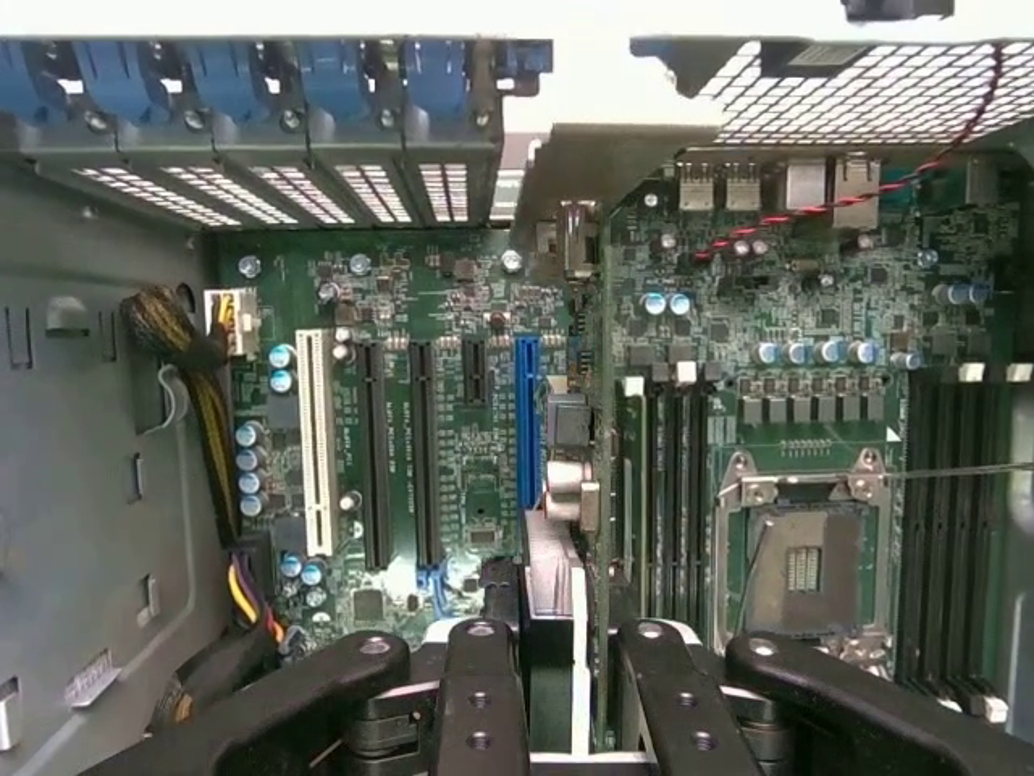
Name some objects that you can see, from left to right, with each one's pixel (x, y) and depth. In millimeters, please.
1. blue plastic clip: [118, 76]; 120 mm
2. black cable bundle: [154, 316]; 176 mm
3. blue plastic clip: [228, 76]; 122 mm
4. blue plastic clip: [330, 71]; 122 mm
5. blue plastic clip: [432, 579]; 255 mm
6. blue plastic clip: [435, 70]; 123 mm
7. blue plastic clip: [519, 59]; 130 mm
8. green computer motherboard: [752, 401]; 252 mm

